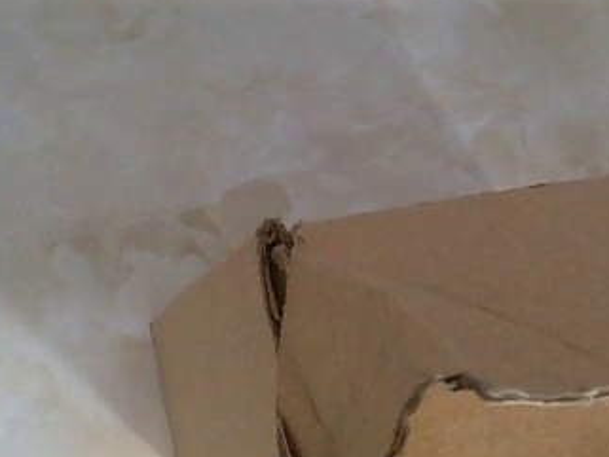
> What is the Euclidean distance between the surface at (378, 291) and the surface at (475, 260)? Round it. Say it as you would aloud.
two centimetres
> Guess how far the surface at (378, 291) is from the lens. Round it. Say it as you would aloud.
nine centimetres
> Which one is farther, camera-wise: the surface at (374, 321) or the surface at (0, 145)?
the surface at (0, 145)
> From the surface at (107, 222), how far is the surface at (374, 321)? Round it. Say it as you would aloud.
seventeen centimetres
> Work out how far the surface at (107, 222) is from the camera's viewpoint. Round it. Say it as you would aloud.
twenty-five centimetres
